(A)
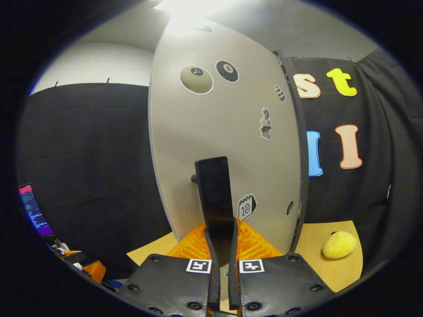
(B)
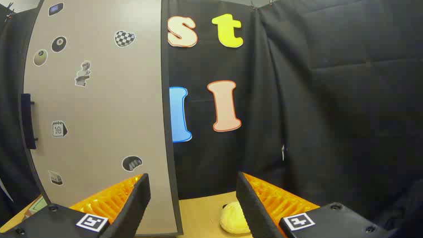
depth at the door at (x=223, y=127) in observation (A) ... 6 inches
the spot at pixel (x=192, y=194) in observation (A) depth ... 5 inches
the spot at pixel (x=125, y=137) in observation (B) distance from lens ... 14 inches
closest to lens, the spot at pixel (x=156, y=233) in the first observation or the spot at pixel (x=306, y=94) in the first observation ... the spot at pixel (x=306, y=94) in the first observation
